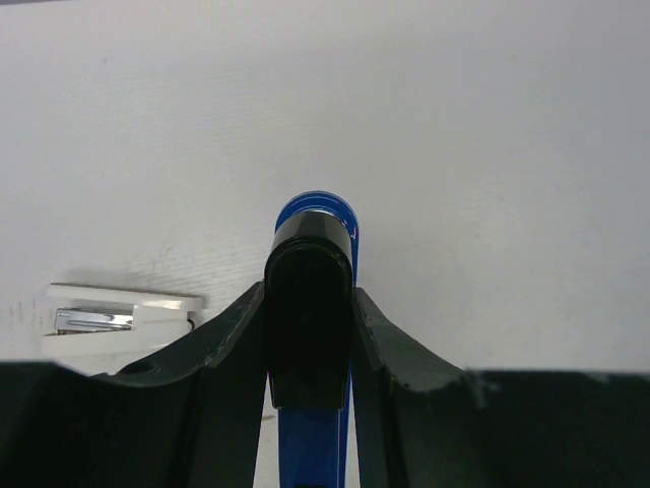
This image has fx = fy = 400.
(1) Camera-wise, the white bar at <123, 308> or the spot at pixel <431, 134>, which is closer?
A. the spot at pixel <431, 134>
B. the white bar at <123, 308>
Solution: B
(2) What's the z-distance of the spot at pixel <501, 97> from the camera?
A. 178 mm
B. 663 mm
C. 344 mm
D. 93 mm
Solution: C
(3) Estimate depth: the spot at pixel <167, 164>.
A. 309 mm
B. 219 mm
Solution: A
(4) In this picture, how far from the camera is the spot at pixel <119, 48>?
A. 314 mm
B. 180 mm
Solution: A
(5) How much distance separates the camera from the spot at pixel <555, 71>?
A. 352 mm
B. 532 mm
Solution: A
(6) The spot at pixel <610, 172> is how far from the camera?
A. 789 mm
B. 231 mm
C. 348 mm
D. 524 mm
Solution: C
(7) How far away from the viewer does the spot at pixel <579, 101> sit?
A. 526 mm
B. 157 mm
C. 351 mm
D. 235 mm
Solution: C
